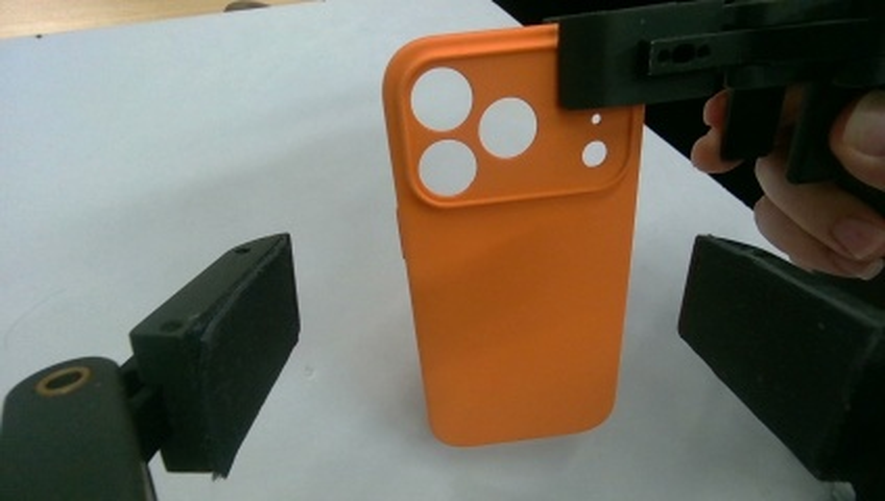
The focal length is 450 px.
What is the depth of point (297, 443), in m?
0.185
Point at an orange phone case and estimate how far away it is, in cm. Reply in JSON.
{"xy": [518, 243], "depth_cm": 14.6}
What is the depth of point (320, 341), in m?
0.212
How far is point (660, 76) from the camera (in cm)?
11.5
